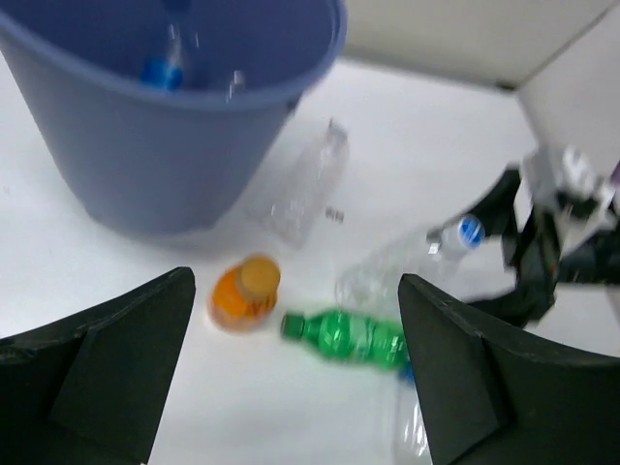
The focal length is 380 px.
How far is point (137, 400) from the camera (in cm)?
10.3
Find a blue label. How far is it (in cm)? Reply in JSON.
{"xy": [470, 230], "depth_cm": 33.9}
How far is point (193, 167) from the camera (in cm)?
28.1
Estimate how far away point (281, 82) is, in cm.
36.5
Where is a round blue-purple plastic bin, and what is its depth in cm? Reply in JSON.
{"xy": [156, 162], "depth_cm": 26.6}
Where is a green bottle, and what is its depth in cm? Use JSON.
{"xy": [345, 336], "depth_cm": 41.9}
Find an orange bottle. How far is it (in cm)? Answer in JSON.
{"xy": [244, 297], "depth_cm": 35.2}
